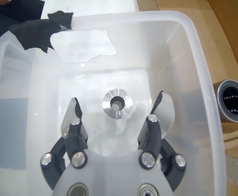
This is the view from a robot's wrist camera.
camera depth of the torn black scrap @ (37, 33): 86 millimetres
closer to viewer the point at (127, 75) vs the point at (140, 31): The point at (140, 31)
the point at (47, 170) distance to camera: 60 millimetres
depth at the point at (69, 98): 166 millimetres
